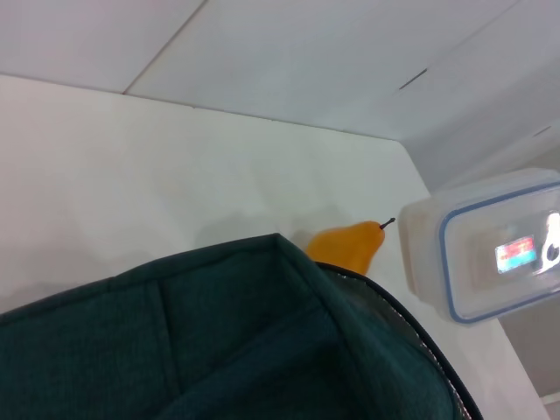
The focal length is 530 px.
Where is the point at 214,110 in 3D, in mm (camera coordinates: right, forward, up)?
(-66, 586, 112)

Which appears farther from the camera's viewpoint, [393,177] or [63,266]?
[393,177]

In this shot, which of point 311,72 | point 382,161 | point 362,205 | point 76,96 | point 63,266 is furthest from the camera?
point 382,161

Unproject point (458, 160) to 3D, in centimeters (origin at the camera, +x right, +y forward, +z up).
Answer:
(42.3, 123.9, 12.1)

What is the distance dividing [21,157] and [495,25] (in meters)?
0.554

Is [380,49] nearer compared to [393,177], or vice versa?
[380,49]

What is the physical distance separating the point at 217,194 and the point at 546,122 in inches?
38.27

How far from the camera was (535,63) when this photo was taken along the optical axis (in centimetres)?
82.5

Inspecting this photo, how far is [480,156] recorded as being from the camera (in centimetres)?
128.7

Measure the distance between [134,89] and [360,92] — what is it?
313 millimetres

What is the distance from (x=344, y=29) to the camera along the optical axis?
1.741 ft

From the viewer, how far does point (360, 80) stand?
0.657 m

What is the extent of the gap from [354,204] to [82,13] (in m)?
0.436

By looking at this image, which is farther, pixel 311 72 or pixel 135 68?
pixel 311 72

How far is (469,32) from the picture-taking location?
643 millimetres

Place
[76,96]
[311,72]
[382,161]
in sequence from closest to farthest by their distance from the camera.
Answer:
[76,96] < [311,72] < [382,161]

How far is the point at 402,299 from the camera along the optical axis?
0.687 m

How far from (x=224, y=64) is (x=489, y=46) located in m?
0.388

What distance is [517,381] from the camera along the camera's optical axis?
2.731 ft

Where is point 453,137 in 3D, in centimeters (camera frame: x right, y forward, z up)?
(34.8, 104.3, 14.6)

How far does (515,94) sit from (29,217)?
33.25 inches

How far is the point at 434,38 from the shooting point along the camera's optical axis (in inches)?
24.54

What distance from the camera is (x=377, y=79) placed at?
66.9cm
